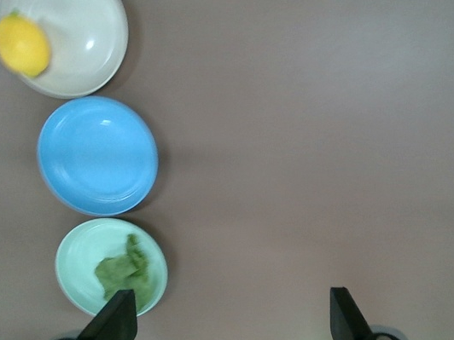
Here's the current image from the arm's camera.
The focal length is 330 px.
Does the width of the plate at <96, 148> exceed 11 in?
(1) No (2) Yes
1
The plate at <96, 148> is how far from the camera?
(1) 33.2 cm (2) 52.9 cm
2
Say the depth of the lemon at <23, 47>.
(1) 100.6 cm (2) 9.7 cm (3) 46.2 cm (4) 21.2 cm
3
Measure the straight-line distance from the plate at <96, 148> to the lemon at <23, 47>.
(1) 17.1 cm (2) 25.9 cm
1
